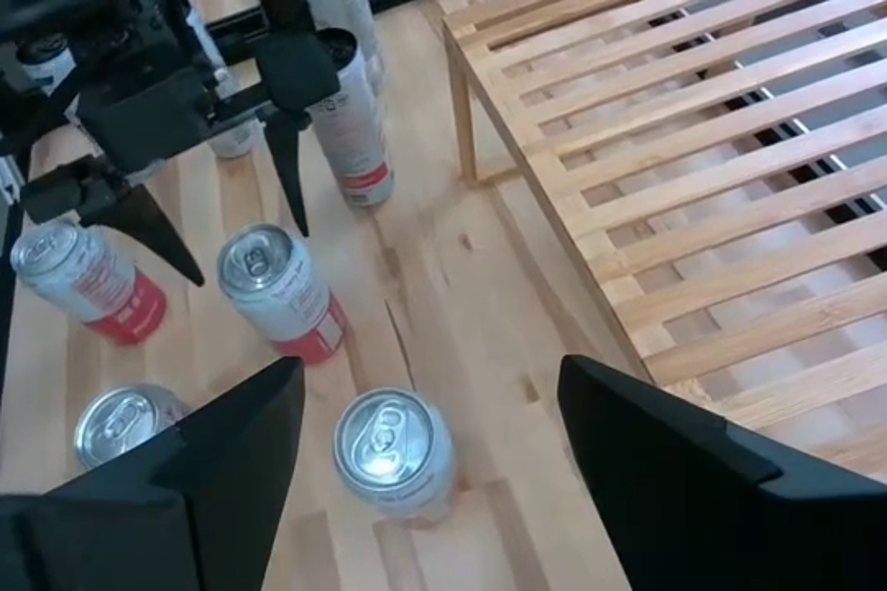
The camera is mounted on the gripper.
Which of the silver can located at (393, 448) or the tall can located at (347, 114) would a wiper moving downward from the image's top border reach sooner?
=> the tall can
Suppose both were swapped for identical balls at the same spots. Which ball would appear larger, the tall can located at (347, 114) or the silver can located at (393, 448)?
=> the silver can
